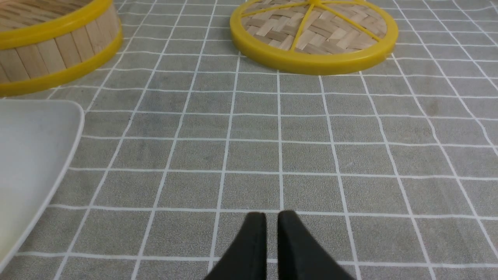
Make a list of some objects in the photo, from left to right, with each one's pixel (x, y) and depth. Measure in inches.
white tray: [39, 139]; 12.5 in
yellow bamboo steamer basket: [44, 44]; 14.3 in
yellow bamboo steamer basket: [304, 37]; 17.0 in
round woven bamboo lid: [311, 27]; 17.4 in

